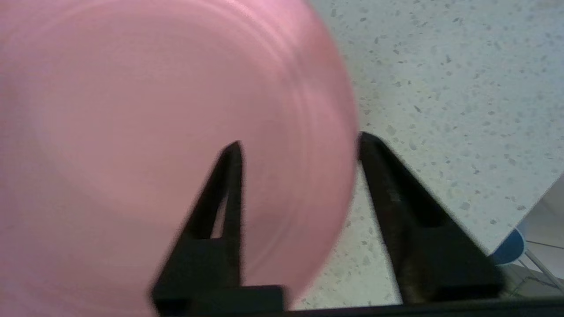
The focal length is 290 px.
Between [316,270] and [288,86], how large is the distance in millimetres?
97

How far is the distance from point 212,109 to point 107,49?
65 millimetres

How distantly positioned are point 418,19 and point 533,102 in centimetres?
7.7

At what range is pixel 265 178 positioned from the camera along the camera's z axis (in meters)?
0.153

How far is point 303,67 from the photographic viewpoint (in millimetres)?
152

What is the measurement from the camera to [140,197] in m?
0.150

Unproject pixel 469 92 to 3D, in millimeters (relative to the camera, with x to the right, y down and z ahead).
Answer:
(100, -38, 153)

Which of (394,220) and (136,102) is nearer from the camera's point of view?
(394,220)

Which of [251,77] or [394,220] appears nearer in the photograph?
[394,220]

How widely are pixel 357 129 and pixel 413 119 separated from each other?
0.031 metres

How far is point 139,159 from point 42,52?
7.6cm

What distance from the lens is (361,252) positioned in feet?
0.475

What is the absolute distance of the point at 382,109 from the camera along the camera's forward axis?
0.491 ft

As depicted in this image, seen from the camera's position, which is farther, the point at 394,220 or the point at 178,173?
the point at 178,173

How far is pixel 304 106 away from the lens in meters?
0.152

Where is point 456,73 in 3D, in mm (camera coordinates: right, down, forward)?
(94, -48, 153)

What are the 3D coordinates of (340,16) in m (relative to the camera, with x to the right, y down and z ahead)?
(0.031, -0.078, 0.151)

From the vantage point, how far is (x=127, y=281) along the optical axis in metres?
0.141

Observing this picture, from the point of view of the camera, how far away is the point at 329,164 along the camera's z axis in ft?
0.491

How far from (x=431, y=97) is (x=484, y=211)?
66 mm

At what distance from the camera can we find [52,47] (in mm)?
151
